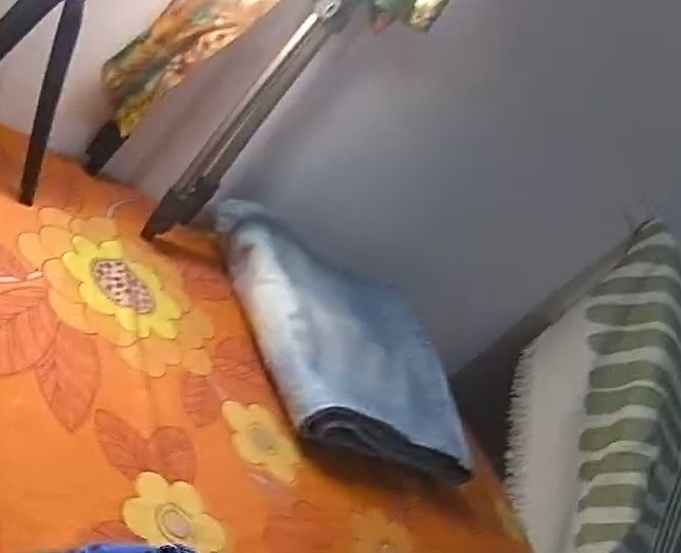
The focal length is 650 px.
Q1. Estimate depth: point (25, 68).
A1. 49.5 cm

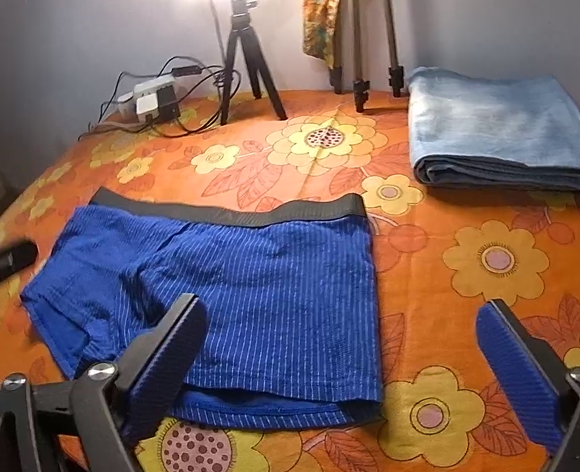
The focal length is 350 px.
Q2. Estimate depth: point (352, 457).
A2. 19.0 cm

